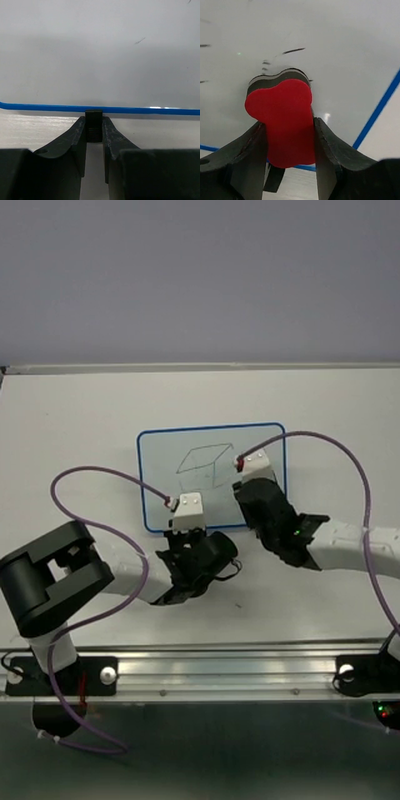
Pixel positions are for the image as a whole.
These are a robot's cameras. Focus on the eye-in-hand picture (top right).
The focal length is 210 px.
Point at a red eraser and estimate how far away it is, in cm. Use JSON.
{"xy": [280, 102], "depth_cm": 12.8}
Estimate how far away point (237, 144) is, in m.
0.099
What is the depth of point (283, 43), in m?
0.138
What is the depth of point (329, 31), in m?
0.136
